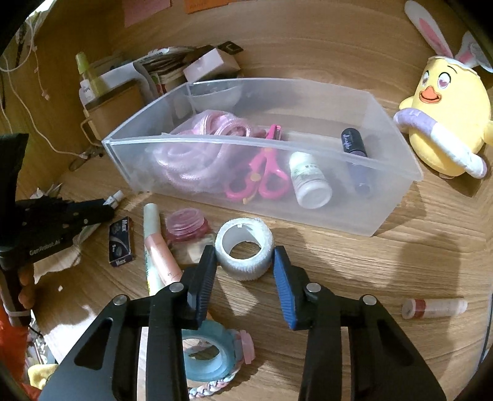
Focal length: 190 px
**To start with the rightmost of the two items in the image, which should the arm pick up, the white tape roll seen at column 238, row 230 or the small white bottle seen at column 312, row 188?**
the small white bottle

**For an observer way out past the small white bottle seen at column 312, row 188 and the purple lip gloss seen at column 353, row 145, facing the camera, which would be the foreground object, the small white bottle seen at column 312, row 188 or the purple lip gloss seen at column 353, row 145?**
the purple lip gloss

**Put a dot at the midpoint of the white tape roll seen at column 238, row 230 and the purple lip gloss seen at column 353, row 145: is the white tape roll seen at column 238, row 230 to the dot's left or right?**
left

**Discarding the one that sits lower in the picture, which of the white tape roll seen at column 238, row 230 or the purple lip gloss seen at column 353, row 145 is kept?**
the purple lip gloss

**Advising a photographer using on-camera flash on two matching objects: which risks being underexposed, the small white bottle seen at column 312, row 188 or the purple lip gloss seen at column 353, row 145?**
the purple lip gloss

